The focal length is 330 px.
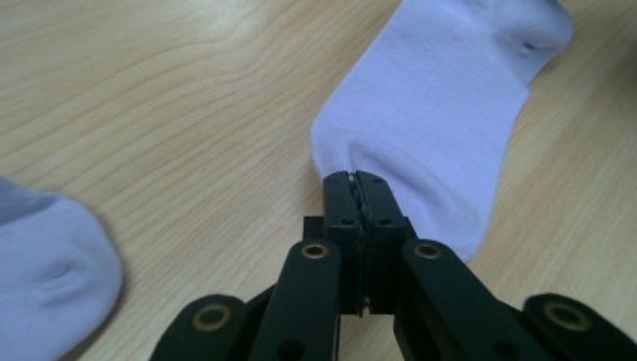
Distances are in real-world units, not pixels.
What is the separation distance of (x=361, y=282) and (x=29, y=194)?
0.125 m

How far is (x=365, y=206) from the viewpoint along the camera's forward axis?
8.5cm

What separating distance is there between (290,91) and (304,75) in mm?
13

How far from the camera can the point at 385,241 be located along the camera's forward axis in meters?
0.075

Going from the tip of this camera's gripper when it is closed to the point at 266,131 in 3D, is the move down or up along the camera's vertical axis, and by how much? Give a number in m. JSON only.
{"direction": "up", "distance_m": 0.031}

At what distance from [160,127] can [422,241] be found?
5.10 inches

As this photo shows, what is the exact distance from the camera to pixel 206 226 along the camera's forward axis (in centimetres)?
13.2

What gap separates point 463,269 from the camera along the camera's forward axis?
0.063 metres

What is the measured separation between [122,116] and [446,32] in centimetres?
16.1

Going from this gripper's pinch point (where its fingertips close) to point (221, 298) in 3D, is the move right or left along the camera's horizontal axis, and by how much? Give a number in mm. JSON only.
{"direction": "left", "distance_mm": 28}

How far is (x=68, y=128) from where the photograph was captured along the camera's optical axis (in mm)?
145

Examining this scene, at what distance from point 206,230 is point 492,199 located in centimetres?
12.3

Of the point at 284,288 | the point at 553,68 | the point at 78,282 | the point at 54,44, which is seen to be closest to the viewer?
the point at 284,288

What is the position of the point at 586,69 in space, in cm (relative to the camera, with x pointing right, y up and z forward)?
(16.3, 6.7, 19.7)

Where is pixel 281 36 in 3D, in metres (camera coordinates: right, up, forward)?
(-0.021, 0.082, 0.185)

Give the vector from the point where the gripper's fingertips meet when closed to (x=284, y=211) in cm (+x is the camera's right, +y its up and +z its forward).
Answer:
(-2.4, -0.5, 2.4)

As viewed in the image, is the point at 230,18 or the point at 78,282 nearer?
the point at 78,282

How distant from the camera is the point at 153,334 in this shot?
0.112 metres

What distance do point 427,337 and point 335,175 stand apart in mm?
51

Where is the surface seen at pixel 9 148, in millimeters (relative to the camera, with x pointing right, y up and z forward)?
(-131, 14, 138)

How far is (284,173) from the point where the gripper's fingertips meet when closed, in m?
0.042

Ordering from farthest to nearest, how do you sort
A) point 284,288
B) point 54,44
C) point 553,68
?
1. point 553,68
2. point 54,44
3. point 284,288

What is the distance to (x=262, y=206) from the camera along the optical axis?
0.138 m

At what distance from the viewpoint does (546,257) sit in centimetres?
13.9

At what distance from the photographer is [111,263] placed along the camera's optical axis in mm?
116

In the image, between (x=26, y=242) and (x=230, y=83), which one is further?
(x=230, y=83)

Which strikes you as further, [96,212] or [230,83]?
[230,83]
